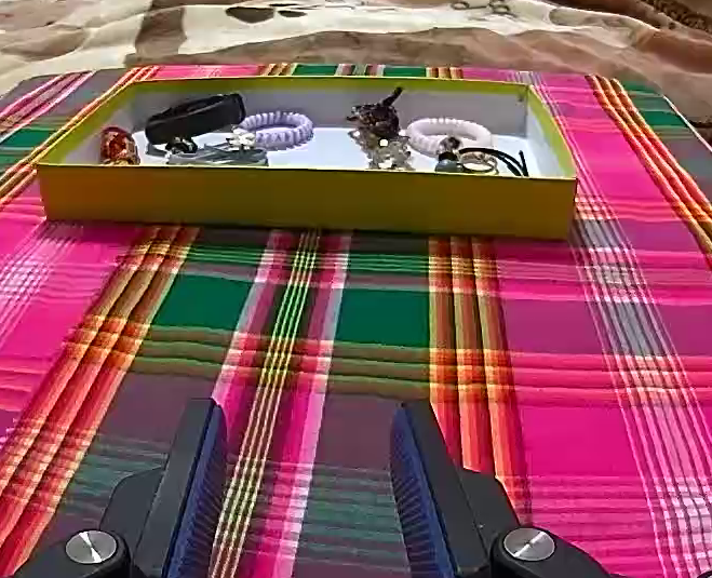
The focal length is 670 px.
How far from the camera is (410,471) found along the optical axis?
0.339 feet

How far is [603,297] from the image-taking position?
0.918ft

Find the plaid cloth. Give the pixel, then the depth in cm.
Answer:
[579, 371], 24.2 cm

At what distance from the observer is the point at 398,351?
9.94 inches

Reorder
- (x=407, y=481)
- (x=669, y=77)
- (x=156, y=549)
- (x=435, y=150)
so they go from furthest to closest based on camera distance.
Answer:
(x=669, y=77) → (x=435, y=150) → (x=407, y=481) → (x=156, y=549)

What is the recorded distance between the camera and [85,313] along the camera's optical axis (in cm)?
26.9

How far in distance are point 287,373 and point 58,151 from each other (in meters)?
0.20

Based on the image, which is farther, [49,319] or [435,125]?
[435,125]

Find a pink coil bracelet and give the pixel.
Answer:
(445, 132)

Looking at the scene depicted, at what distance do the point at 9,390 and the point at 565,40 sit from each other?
2.810 feet

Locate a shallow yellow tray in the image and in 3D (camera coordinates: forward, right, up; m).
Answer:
(295, 204), at (0.319, -0.029, 0.041)

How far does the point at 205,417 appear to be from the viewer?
0.11 metres

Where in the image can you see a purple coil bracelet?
(279, 128)

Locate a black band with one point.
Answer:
[190, 116]

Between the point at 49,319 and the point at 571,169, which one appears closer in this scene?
the point at 49,319

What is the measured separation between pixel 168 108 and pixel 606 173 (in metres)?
0.30

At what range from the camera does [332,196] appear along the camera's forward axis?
0.32 meters

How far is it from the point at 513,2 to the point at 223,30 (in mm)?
492

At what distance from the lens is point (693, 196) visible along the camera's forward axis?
35.9 cm

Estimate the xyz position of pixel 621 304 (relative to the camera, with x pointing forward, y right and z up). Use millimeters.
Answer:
(277, 117, -8)

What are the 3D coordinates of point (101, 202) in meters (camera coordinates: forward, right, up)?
(0.326, -0.132, 0.044)

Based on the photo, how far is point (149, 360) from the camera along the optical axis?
245 mm
